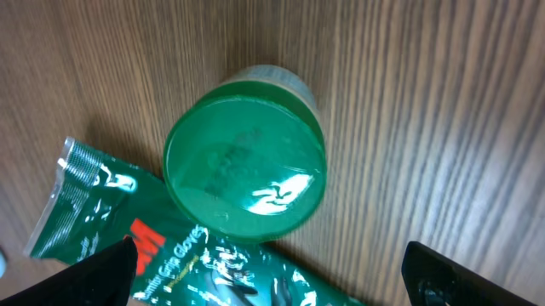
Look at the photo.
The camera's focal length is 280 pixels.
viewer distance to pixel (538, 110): 16 centimeters
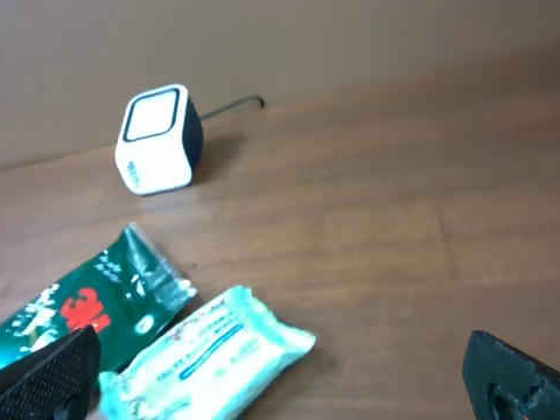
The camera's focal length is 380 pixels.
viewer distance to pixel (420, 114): 44 centimeters
